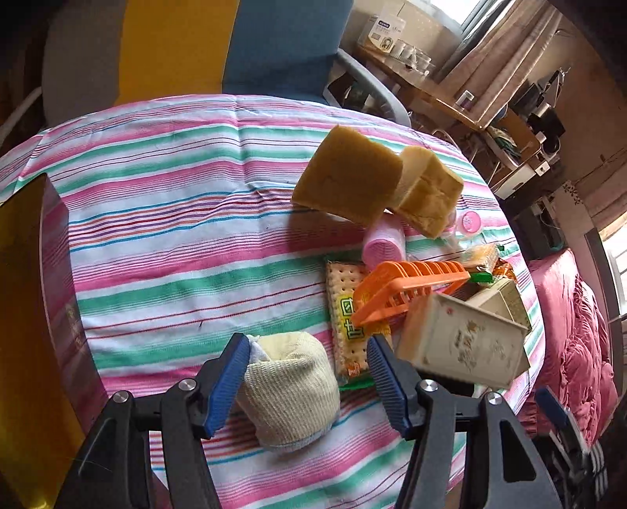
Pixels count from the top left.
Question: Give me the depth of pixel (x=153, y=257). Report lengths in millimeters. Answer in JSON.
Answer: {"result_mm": 156}

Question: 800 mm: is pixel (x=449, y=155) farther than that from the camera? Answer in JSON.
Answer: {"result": false}

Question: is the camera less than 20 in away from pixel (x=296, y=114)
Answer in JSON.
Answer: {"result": true}

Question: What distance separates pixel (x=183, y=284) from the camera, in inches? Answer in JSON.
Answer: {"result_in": 6.2}

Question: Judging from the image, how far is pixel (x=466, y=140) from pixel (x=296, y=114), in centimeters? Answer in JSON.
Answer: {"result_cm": 153.8}

